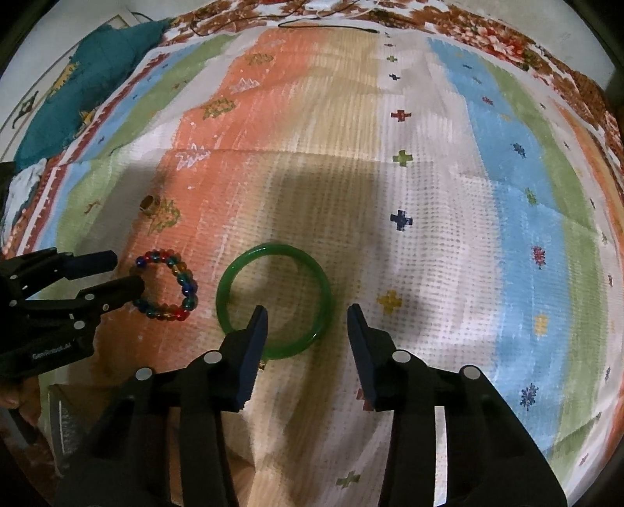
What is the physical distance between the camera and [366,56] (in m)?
0.253

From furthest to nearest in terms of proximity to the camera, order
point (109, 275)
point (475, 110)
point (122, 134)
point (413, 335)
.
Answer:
point (122, 134) → point (475, 110) → point (109, 275) → point (413, 335)

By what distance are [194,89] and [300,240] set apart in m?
0.291

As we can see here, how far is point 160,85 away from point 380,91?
377mm

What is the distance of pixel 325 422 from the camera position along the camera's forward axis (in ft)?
0.379

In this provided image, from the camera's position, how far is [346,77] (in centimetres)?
22.9

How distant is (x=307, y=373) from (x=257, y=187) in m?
0.137

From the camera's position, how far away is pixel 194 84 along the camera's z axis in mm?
259

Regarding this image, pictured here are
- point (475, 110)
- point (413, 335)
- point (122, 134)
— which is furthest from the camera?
point (122, 134)

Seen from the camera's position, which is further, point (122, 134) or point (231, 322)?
point (122, 134)

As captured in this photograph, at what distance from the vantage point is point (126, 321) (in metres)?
0.145

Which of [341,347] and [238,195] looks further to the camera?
[238,195]

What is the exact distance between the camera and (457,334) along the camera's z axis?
0.127 metres

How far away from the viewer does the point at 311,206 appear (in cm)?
16.8

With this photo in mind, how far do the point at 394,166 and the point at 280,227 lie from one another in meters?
0.101

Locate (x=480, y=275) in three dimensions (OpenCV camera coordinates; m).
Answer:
(0.118, 0.014, 0.137)

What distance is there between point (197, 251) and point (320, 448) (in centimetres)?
15.7

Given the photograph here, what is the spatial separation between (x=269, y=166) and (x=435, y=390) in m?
0.185

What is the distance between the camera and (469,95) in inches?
8.28

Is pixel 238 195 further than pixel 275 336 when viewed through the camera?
Yes

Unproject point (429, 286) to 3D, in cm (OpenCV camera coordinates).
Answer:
(7.6, 2.0, 13.9)

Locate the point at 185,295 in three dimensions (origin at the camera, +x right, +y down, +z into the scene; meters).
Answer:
(-0.086, 0.028, 0.148)

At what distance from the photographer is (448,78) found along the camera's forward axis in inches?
8.82
